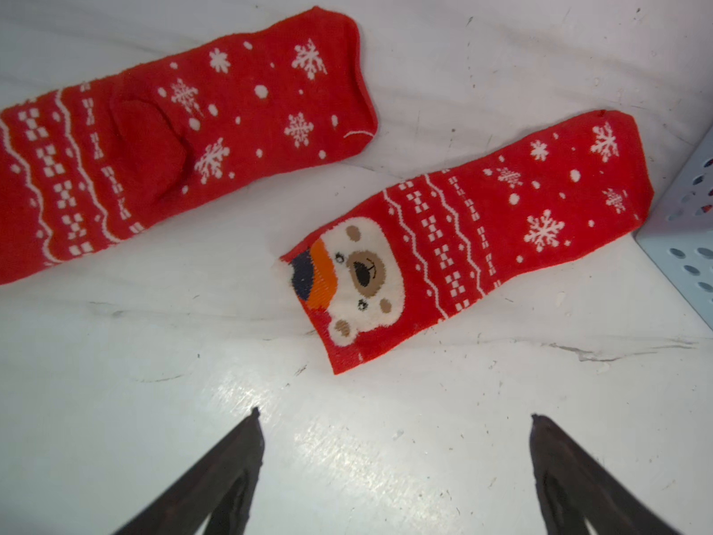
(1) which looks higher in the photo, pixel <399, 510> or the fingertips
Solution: the fingertips
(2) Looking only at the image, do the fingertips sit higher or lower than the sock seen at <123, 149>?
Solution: lower
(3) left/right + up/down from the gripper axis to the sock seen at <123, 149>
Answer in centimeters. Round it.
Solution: left by 14 cm; up by 7 cm
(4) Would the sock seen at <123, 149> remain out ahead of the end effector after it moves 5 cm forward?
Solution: yes
